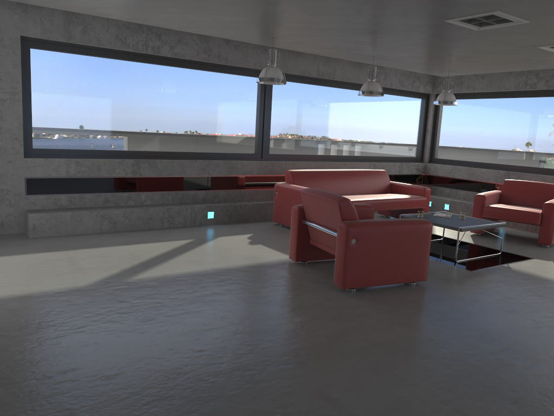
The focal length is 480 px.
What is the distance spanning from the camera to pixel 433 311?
4.18 m

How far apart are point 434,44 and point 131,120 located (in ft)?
13.9

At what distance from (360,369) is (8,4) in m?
5.75

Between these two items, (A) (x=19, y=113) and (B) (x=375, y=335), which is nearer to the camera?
(B) (x=375, y=335)

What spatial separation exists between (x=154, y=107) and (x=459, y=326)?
520 centimetres

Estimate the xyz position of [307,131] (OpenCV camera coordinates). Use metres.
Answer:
(0.56, -1.40, 8.77)

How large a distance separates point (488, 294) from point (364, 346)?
1.98 meters

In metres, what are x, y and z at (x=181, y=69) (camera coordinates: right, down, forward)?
(-1.44, -2.08, 7.23)

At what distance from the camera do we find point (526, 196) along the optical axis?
7.85 meters

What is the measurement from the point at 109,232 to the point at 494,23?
17.2 ft

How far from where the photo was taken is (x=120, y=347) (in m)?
3.19

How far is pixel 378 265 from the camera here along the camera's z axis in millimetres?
4611

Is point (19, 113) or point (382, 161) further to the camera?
point (382, 161)

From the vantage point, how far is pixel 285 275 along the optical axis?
4977mm

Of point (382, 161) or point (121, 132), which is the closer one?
point (121, 132)

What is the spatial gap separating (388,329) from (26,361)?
2.53 m

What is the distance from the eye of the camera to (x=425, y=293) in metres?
4.65

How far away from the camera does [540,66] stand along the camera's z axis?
719 cm

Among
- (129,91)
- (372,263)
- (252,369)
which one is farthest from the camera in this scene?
(129,91)

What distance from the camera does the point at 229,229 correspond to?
7138 millimetres

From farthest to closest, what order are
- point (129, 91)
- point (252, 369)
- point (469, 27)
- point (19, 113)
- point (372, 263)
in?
1. point (129, 91)
2. point (19, 113)
3. point (469, 27)
4. point (372, 263)
5. point (252, 369)

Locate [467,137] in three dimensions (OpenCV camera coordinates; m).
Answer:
(3.94, -1.46, 9.91)

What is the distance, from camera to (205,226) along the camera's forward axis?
7281 millimetres
